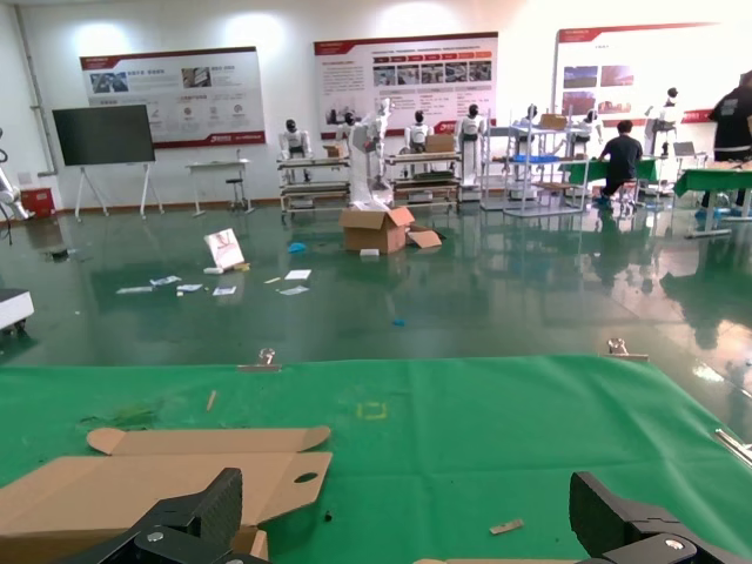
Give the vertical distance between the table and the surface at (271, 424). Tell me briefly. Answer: It's 0.0 inches up.
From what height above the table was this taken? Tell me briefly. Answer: It's 14.2 inches up.
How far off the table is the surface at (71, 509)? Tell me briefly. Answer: It's 1.7 inches up.
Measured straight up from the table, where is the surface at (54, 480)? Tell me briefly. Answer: Its height is 1.2 inches.
